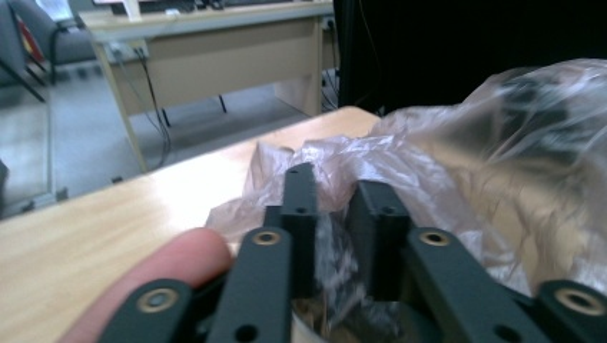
1. how far away is the light wooden desk seen at [215, 49] from the camera in this shot
Use a full sentence.
The light wooden desk seen at [215, 49] has a depth from the camera of 1.59 meters.
2. I need to know which of the spot at pixel [211, 156] and the spot at pixel [10, 212] is farther from the camera. Use a full sentence.
For the spot at pixel [211, 156] versus the spot at pixel [10, 212], the deeper object is the spot at pixel [10, 212].
3. I want to know how far the spot at pixel [55, 97] is from the camera. Use a full sentence.
Looking through the camera, the spot at pixel [55, 97] is about 2.62 meters away.
4. Tell me whether the spot at pixel [255, 315] is closer to the camera than the spot at pixel [288, 90]. Answer yes or no.
yes
